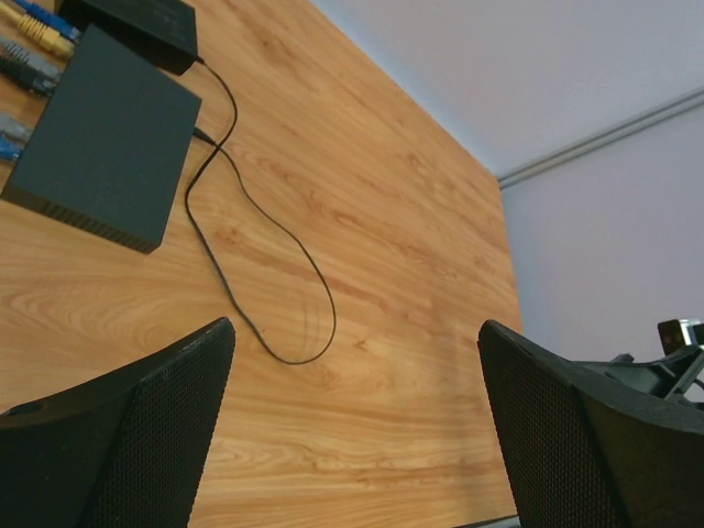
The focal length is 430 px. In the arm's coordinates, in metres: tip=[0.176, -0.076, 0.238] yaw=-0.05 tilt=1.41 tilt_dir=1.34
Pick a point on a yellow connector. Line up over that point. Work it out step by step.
Yellow connector: pixel (47, 37)
Going straight down, the gripper lands at: (107, 399)
Offset right in the picture ≈ -0.112 m
Offset up in the picture ≈ 0.240 m
Picture right, in the arm's axes = (cos(yaw), sin(yaw)) = (cos(-0.05), sin(-0.05)) = (0.999, -0.050)
Picture up, in the arm's axes = (-sin(yaw), cos(yaw)) = (0.050, 0.999)
Move = offset right × picture right + offset up × picture up = -0.112 × (0.999, -0.050) + 0.240 × (0.050, 0.999) = (-0.100, 0.245) m
Target = tip + move = (0.176, -0.076) + (-0.100, 0.245) = (0.076, 0.169) m
Length of the move = √((-0.100)² + 0.245²) = 0.265 m
Already lined up (within 0.02 m)? 0.265 ≥ 0.02, so no
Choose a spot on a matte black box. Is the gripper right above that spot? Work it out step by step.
Matte black box: pixel (99, 167)
Going straight down, the gripper lands at: (107, 399)
Offset right in the picture ≈ -0.055 m
Offset up in the picture ≈ 0.151 m
Picture right, in the arm's axes = (cos(yaw), sin(yaw)) = (cos(-0.05), sin(-0.05)) = (0.999, -0.050)
Picture up, in the arm's axes = (-sin(yaw), cos(yaw)) = (0.050, 0.999)
Move = offset right × picture right + offset up × picture up = -0.055 × (0.999, -0.050) + 0.151 × (0.050, 0.999) = (-0.047, 0.154) m
Target = tip + move = (0.176, -0.076) + (-0.047, 0.154) = (0.129, 0.078) m
Length of the move = √((-0.047)² + 0.154²) = 0.161 m
Lined up (within 0.02 m)? 0.161 ≥ 0.02, so no
